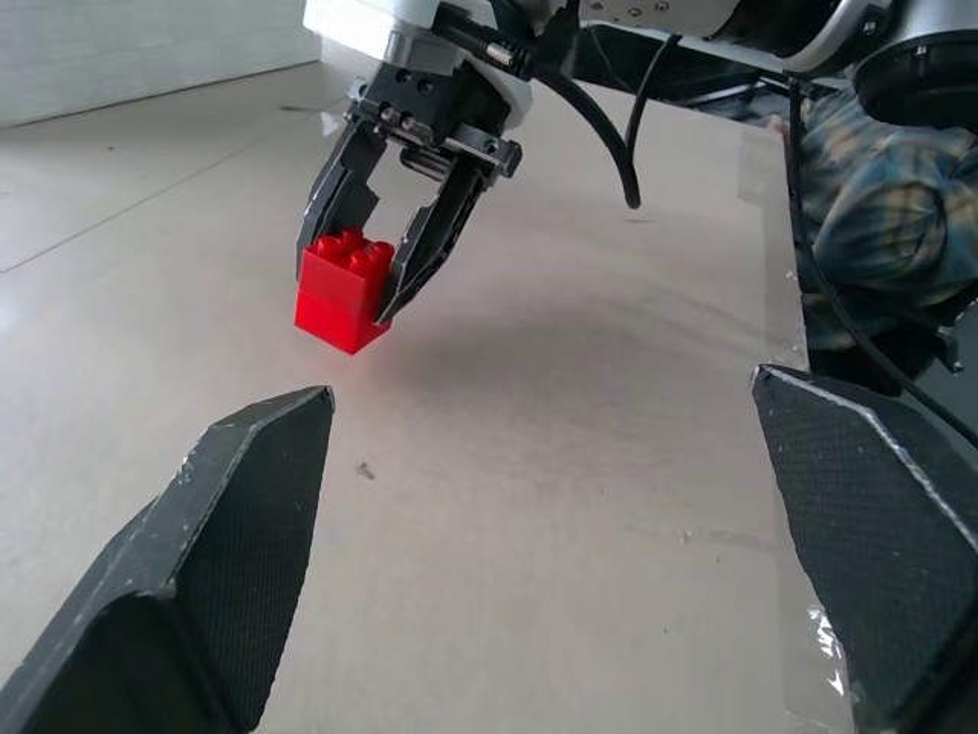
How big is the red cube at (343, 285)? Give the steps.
Real span ~ 5.2 cm
Edges: (338, 350), (349, 231)
Span in pixels = sqrt((349 - 338)**2 + (350 - 231)**2) = 120 px
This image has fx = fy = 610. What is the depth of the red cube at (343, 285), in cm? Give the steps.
Distance from the camera = focal length * real span / span in pixels = 610 * 5.2 / 120 = 26.4 cm
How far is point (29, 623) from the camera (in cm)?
17.4
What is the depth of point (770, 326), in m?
0.337
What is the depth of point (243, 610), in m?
0.068
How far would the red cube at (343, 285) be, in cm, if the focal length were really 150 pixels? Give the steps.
Distance from the camera = focal length * real span / span in pixels = 150 * 5.2 / 120 = 6.5 cm
